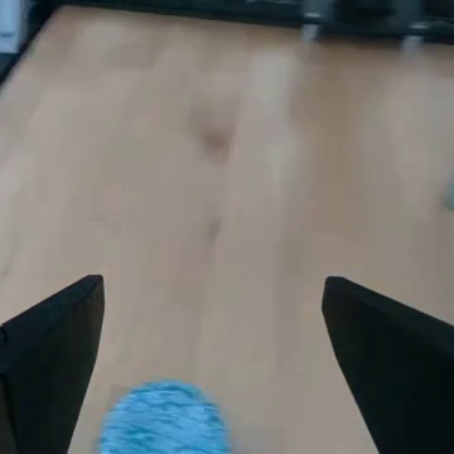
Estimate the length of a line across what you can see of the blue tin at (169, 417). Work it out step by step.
Actual size ≈ 5.5 cm
Edge pixels: (106, 417), (221, 417)
Apparent size = 221 - 106 = 115 px
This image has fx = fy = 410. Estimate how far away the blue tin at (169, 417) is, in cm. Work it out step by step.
Depth = focal length × actual size / apparent size = 410 × 5.5 / 115 = 19.6 cm
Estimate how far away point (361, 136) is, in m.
0.361
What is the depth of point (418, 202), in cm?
32.0
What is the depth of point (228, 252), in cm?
29.4
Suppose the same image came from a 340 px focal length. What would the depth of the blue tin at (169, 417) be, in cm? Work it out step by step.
Depth = focal length × actual size / apparent size = 340 × 5.5 / 115 = 16.3 cm
